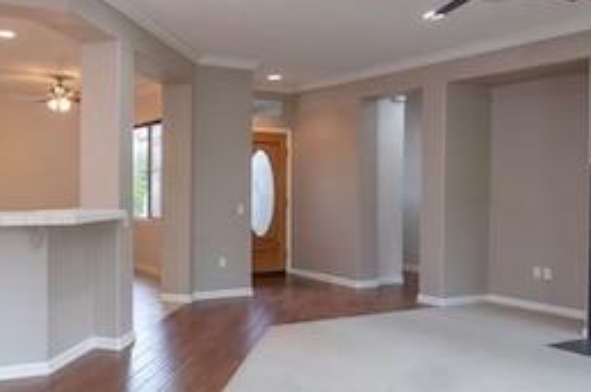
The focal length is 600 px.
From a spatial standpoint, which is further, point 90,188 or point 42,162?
point 42,162

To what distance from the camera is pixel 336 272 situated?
8.30 meters

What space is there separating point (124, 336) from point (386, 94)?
4465 mm

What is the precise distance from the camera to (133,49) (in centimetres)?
469

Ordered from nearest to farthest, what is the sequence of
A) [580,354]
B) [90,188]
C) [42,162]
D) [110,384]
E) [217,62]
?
[110,384] < [90,188] < [580,354] < [217,62] < [42,162]

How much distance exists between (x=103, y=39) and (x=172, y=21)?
903 mm

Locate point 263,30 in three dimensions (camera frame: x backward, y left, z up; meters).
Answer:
(-5.54, 0.34, 1.51)

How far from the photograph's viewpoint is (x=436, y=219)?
708 centimetres

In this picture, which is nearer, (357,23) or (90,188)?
(90,188)

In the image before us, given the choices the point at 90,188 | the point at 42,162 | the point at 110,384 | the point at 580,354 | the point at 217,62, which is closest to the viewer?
the point at 110,384

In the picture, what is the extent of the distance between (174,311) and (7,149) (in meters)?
3.90

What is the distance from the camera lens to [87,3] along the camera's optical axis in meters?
3.83

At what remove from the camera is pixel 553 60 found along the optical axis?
611cm

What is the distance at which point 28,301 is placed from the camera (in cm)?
364

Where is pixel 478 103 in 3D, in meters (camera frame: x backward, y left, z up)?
(-7.25, -1.84, 1.01)

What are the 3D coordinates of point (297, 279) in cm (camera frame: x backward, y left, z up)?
(-849, 7, -114)

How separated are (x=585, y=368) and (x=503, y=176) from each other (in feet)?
9.19

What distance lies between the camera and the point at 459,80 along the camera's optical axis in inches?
272

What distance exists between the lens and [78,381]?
365cm

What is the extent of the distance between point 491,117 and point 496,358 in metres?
3.25

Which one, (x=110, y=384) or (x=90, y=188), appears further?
(x=90, y=188)

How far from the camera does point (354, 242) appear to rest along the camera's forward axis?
8.02 meters

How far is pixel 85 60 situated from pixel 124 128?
64cm
